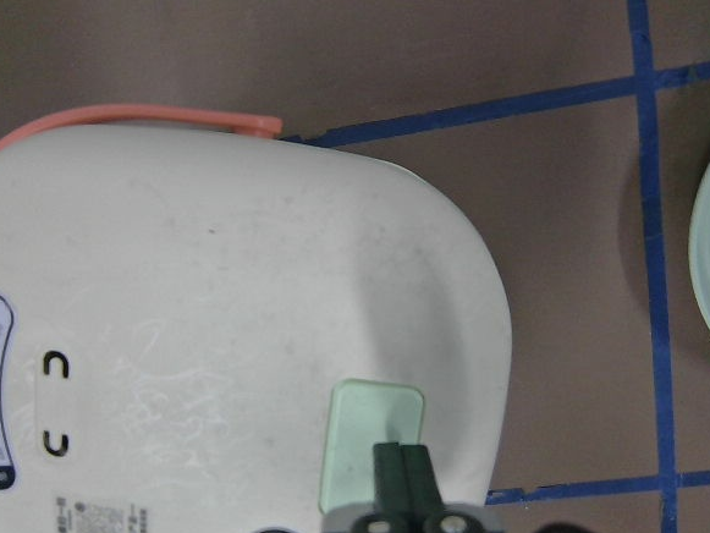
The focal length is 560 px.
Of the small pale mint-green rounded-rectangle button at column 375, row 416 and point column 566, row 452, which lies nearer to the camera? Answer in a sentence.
It's the small pale mint-green rounded-rectangle button at column 375, row 416.

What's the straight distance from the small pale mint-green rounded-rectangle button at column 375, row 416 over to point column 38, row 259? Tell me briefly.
Approximately 4.1 inches.

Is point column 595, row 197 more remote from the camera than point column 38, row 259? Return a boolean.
True

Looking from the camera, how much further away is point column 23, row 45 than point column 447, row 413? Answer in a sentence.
That's about 6.9 inches.

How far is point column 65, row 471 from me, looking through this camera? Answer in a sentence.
Point column 65, row 471 sits about 6.8 inches away.

